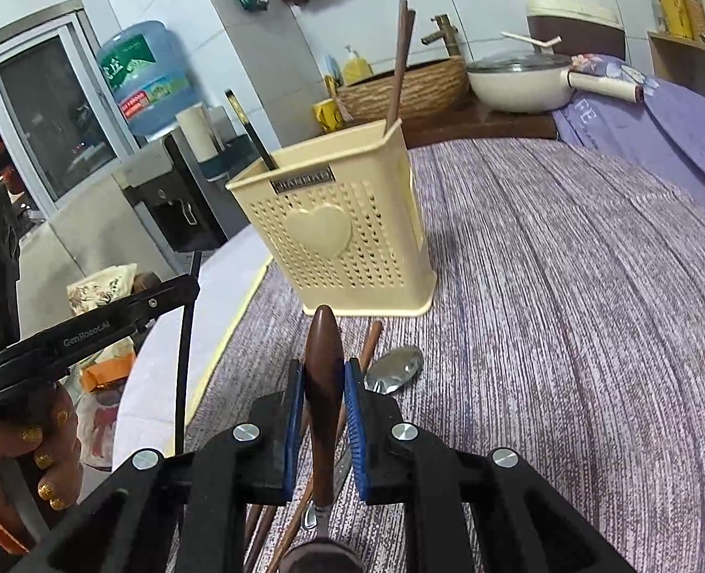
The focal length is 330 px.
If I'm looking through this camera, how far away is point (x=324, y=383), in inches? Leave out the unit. 4.5
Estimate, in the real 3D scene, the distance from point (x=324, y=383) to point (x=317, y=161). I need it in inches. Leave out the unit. 6.0
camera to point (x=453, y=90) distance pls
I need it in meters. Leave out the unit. 0.720
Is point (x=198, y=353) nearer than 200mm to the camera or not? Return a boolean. false
